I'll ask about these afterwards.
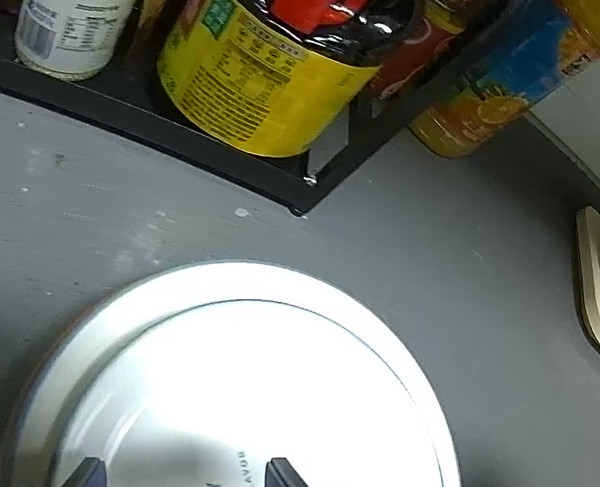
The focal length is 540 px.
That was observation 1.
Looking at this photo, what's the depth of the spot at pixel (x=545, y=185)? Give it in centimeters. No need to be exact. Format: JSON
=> {"value_cm": 52}
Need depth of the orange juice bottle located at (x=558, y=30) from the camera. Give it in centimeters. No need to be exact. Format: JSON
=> {"value_cm": 31}
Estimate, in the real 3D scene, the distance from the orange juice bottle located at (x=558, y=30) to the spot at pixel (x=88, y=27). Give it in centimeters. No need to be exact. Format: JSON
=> {"value_cm": 28}
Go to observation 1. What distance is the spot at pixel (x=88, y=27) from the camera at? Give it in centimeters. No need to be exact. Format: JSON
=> {"value_cm": 23}
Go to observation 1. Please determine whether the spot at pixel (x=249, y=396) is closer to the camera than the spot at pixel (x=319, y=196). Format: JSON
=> {"value": true}
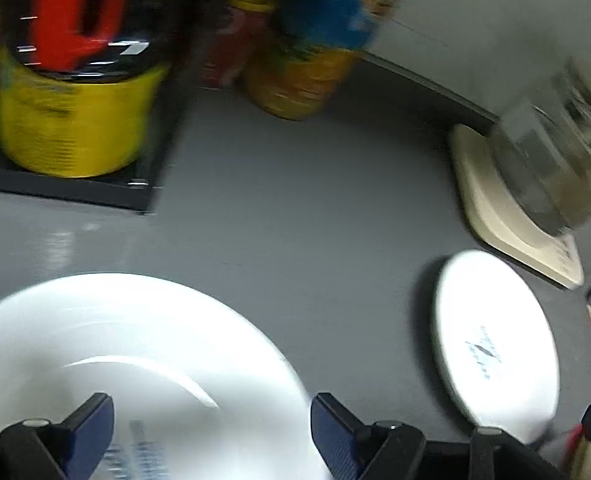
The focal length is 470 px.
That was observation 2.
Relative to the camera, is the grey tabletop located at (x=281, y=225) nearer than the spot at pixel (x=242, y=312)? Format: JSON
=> {"value": false}
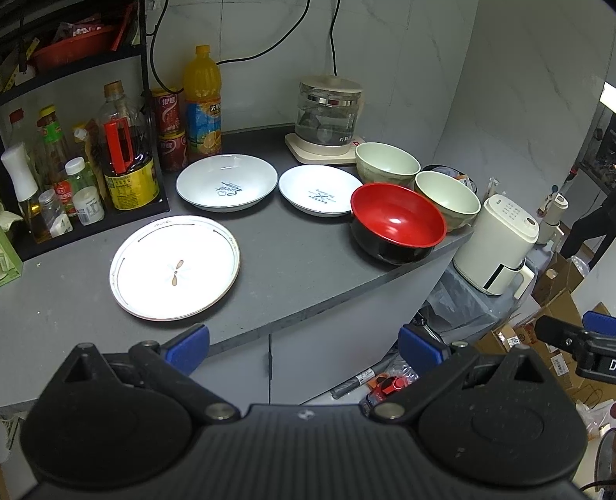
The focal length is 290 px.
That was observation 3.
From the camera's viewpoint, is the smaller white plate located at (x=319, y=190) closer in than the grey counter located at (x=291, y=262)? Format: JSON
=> {"value": false}
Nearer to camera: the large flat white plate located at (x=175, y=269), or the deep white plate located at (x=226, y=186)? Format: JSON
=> {"value": "large flat white plate"}
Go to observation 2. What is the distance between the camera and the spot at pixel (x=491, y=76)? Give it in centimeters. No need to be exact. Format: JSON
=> {"value_cm": 49}
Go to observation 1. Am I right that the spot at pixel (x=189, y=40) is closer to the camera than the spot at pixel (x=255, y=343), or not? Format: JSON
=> {"value": false}
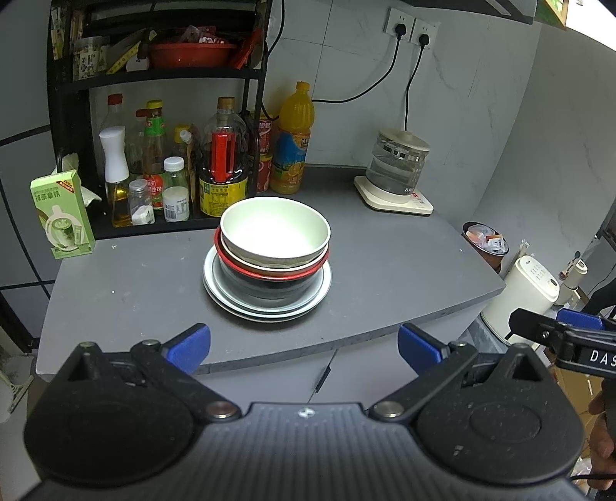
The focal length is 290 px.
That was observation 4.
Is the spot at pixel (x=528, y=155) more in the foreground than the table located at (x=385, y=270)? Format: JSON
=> {"value": false}
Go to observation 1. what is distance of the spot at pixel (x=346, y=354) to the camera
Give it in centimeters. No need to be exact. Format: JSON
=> {"value_cm": 21}
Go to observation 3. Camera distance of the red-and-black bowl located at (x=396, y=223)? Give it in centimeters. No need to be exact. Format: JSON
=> {"value_cm": 51}
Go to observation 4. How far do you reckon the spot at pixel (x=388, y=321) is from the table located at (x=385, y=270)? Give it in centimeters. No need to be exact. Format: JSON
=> {"value_cm": 13}
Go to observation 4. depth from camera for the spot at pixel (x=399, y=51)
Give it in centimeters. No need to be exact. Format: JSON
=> {"value_cm": 61}
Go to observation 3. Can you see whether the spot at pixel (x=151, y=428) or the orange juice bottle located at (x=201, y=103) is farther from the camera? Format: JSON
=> {"value": "orange juice bottle located at (x=201, y=103)"}
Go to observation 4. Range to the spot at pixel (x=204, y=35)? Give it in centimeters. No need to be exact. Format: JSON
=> {"value_cm": 34}
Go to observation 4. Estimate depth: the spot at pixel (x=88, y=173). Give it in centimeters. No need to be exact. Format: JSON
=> {"value_cm": 51}
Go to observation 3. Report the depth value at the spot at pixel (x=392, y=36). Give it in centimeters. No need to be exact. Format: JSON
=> {"value_cm": 68}
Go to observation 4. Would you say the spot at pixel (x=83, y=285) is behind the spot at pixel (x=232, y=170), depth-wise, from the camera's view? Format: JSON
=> {"value": false}
